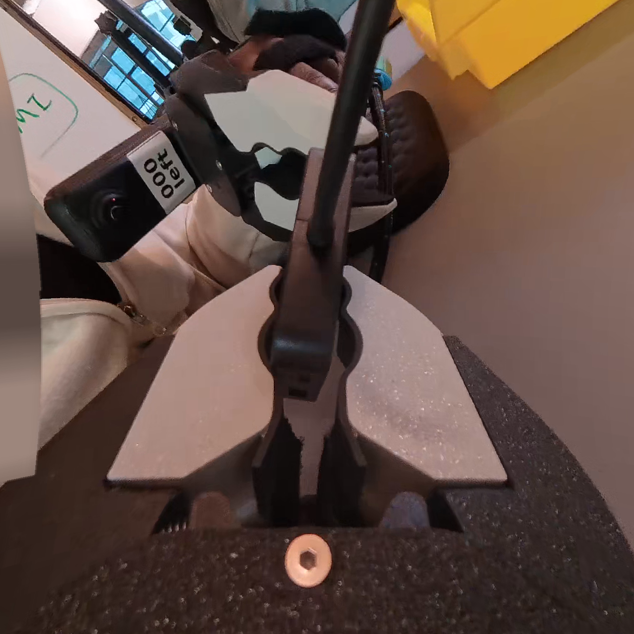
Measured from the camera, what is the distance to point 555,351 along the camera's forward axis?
145mm

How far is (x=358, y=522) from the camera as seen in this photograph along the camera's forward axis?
0.488 feet

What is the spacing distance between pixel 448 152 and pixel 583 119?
84 mm

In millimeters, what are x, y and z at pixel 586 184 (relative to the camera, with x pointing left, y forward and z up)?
(-126, 176, 62)

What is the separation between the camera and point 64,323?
21.5cm

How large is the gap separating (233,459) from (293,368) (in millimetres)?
29

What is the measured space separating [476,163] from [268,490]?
0.223 m

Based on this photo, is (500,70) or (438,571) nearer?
(438,571)

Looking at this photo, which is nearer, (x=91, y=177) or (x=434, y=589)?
(x=434, y=589)

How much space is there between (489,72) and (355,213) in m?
0.204

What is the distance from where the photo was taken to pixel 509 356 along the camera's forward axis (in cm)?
15.6

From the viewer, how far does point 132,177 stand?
0.675 ft

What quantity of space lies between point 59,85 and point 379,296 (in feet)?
2.191

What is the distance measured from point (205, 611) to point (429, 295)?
17.7 centimetres

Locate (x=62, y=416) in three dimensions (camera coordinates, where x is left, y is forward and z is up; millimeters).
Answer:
(126, 194, -49)

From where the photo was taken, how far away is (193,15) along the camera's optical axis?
0.940 meters

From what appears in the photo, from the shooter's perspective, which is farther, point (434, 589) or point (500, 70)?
point (500, 70)

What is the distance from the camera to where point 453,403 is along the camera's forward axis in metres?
0.079

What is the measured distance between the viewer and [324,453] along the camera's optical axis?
0.187 meters

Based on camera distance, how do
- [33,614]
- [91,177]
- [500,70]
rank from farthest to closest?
[500,70] → [91,177] → [33,614]

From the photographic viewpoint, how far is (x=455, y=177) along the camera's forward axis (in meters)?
0.245

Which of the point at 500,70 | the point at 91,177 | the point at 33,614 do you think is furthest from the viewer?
the point at 500,70

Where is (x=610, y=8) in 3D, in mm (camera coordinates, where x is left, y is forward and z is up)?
(-188, 236, 198)
